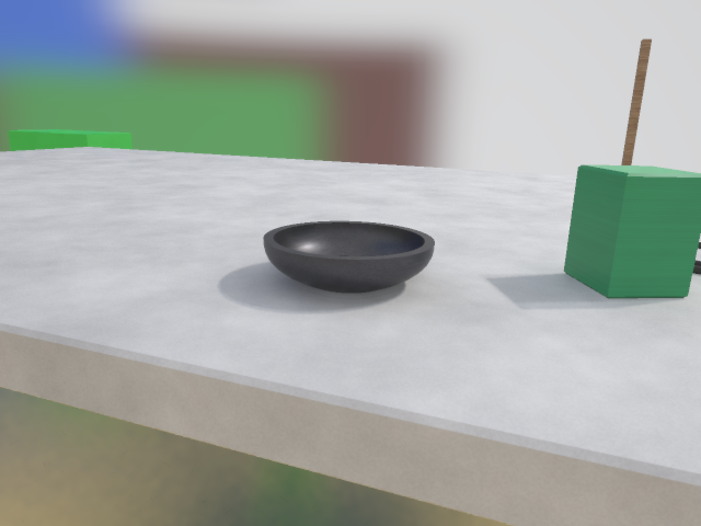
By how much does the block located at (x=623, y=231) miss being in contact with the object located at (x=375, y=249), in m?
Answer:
Roughly 0.077 meters
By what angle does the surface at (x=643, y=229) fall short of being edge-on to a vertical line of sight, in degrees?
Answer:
Roughly 0 degrees
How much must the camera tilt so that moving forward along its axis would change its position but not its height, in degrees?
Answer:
Roughly 15 degrees
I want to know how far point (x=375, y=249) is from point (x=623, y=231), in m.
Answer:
Roughly 0.122 meters
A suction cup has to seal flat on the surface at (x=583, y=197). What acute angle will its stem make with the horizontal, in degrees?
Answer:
Roughly 0 degrees
